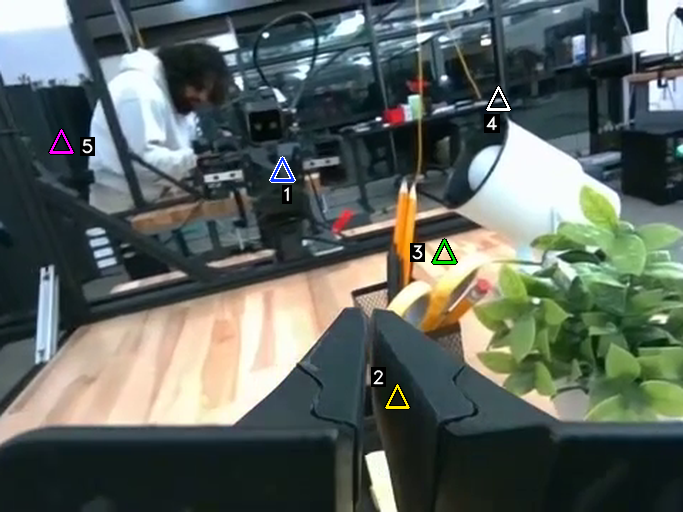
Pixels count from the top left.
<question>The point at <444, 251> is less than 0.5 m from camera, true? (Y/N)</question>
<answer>N</answer>
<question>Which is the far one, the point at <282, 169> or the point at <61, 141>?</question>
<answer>The point at <61, 141></answer>
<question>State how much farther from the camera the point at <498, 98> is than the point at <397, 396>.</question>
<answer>4.35 m</answer>
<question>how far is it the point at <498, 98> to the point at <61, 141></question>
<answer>3.82 m</answer>
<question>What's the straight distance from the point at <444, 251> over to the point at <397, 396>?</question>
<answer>0.67 m</answer>
